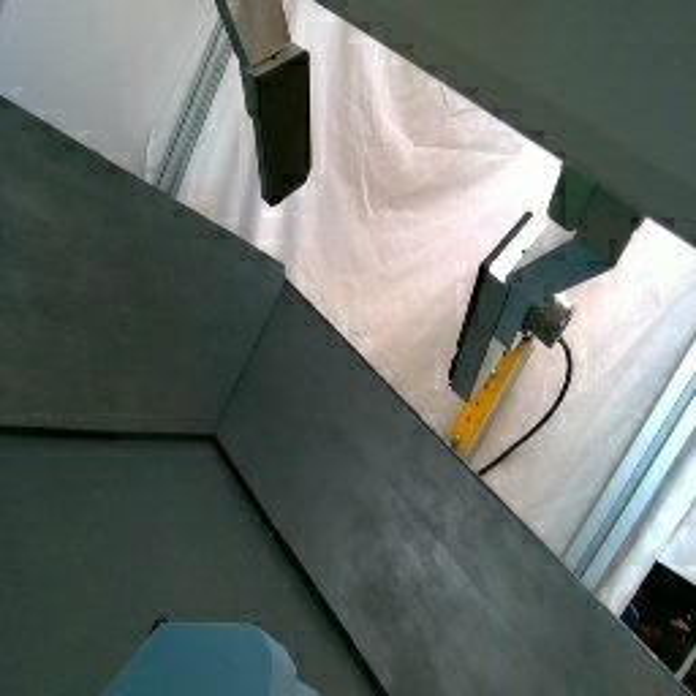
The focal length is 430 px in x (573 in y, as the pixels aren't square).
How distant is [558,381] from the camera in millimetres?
546

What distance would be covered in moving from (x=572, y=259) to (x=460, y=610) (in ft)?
1.250

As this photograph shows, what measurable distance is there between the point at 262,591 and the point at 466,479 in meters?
0.242

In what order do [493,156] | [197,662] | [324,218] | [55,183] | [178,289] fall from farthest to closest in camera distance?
[324,218] > [493,156] > [178,289] > [55,183] > [197,662]

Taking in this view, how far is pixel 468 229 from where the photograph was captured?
0.635 meters

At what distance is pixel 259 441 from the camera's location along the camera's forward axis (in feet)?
1.653

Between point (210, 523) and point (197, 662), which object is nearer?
point (197, 662)

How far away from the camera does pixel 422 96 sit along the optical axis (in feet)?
2.349

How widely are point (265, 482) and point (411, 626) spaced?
0.622 ft

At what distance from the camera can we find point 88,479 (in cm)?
35.2

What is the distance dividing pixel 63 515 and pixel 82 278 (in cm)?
16.4

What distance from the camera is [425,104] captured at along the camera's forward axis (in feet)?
2.337

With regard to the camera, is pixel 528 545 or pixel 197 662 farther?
pixel 528 545

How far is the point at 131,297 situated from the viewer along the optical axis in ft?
1.416

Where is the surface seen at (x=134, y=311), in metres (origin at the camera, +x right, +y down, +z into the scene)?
(-0.209, -0.030, 0.432)

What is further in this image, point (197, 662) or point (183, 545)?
point (183, 545)

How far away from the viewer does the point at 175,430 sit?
46.3 centimetres

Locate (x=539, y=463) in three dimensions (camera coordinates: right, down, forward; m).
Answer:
(0.256, 0.108, 0.542)

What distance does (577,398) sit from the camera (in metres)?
0.531

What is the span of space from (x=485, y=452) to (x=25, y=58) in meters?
0.904

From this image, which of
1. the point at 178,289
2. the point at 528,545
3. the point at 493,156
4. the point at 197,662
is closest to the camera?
the point at 197,662

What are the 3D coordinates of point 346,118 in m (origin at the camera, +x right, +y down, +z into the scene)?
(0.013, -0.320, 0.779)

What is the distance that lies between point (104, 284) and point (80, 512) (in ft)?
0.548
